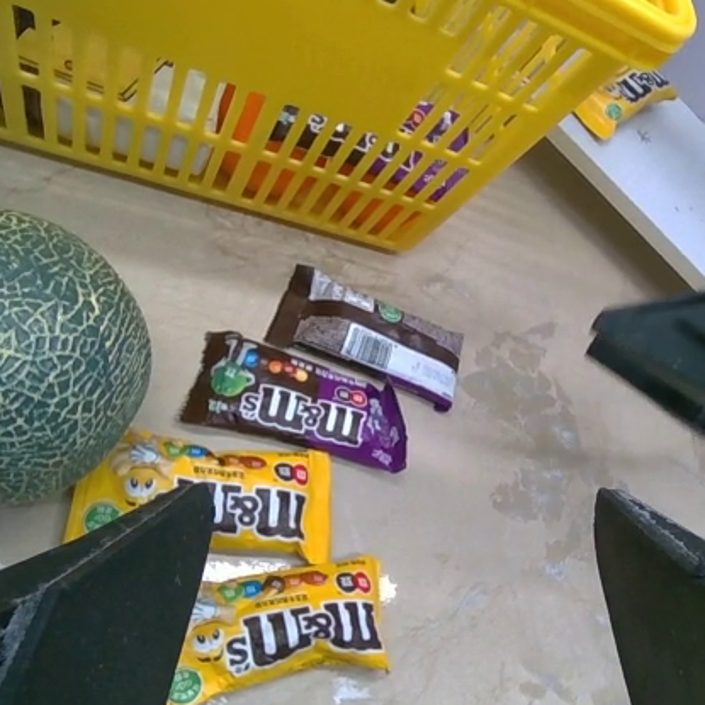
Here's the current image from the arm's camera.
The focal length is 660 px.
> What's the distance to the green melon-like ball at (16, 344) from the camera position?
Approximately 22.6 cm.
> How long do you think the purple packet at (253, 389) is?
Around 12.2 cm long.
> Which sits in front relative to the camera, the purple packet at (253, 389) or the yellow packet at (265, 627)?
The yellow packet, by the look of it.
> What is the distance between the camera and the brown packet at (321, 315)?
It's roughly 41.6 cm from the lens.
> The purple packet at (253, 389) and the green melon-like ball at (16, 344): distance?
I'd say 15.2 cm.
